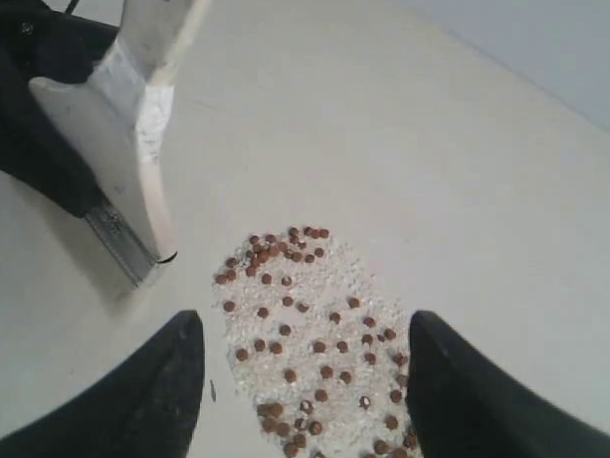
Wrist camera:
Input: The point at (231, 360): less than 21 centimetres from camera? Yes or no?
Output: No
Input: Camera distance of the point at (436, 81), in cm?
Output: About 56.8 centimetres from the camera.
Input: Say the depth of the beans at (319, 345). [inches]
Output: It's 13.3 inches away.
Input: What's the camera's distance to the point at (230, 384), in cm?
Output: Maybe 31.9 centimetres.
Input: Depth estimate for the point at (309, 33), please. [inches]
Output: It's 24.5 inches away.
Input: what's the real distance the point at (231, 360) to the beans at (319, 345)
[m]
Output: That's roughly 0.060 metres.
